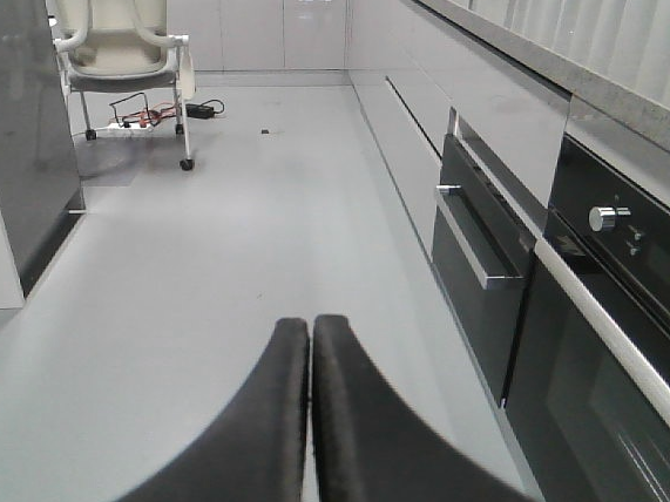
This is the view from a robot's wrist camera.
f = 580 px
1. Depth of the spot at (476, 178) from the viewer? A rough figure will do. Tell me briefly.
Approximately 4 ft.
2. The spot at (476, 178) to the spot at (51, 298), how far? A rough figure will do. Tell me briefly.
Just about 4 ft.
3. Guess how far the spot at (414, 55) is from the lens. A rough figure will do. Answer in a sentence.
I'd say 6 ft.
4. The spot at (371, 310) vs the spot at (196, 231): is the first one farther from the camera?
no
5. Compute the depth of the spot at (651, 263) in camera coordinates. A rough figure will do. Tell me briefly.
Looks like 2 ft.
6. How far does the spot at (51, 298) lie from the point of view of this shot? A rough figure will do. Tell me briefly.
Somewhere near 6 ft.
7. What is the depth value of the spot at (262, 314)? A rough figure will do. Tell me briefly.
Looks like 5 ft.
